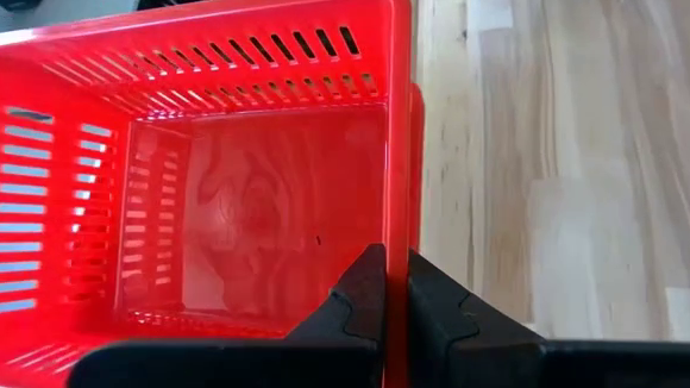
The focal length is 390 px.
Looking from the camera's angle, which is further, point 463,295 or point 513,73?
point 513,73

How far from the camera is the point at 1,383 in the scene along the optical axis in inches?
6.03

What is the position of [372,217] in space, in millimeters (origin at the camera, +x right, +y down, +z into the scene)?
(13, 10, 172)

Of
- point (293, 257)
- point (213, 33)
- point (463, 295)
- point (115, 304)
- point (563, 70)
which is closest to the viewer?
point (463, 295)

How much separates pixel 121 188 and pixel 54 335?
7.8cm

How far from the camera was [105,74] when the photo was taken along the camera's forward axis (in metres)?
0.177

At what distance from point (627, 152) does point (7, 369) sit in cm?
41.2

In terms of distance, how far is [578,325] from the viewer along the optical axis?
10.78 inches

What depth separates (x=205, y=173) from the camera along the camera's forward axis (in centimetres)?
20.6

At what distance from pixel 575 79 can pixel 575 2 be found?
90 mm

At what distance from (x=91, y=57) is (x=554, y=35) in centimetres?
38.2

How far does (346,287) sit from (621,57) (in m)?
0.385

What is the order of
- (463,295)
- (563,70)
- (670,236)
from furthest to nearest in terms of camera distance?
(563,70) → (670,236) → (463,295)

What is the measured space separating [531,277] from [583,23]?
252 millimetres

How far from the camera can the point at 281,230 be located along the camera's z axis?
186 millimetres

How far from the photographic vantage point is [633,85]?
0.323 metres

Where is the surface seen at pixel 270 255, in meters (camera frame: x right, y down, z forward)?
(-0.036, 0.029, 0.186)

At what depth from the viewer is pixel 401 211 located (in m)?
0.093

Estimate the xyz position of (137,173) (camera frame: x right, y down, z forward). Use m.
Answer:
(-0.115, -0.011, 0.217)

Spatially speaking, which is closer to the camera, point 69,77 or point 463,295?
point 463,295

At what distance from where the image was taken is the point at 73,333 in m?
0.194

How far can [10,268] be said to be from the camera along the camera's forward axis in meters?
0.177

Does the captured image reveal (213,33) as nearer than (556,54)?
Yes
